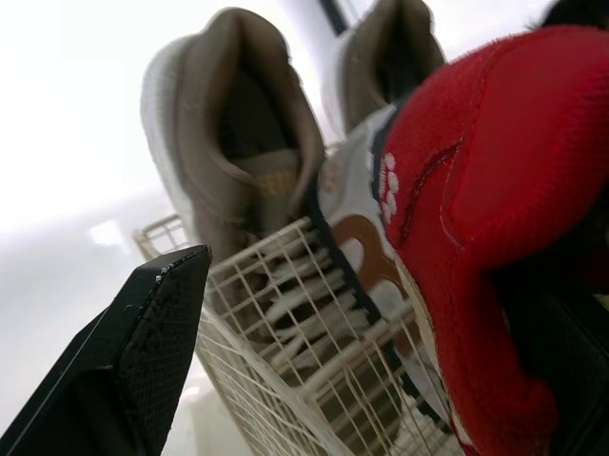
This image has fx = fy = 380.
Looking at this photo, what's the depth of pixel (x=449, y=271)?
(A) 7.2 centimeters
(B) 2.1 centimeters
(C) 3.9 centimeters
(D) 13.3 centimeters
(A) 7.2 centimeters

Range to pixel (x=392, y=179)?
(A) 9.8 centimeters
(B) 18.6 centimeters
(A) 9.8 centimeters

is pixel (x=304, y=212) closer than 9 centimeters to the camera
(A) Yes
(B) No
(B) No

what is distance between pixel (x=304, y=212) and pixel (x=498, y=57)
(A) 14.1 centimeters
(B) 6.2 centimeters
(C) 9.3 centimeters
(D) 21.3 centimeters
(A) 14.1 centimeters

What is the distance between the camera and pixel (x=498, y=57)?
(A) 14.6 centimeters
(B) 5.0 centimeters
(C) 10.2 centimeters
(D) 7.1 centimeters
(D) 7.1 centimeters

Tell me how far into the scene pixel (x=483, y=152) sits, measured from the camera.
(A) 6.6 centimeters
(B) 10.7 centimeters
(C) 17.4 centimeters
(A) 6.6 centimeters

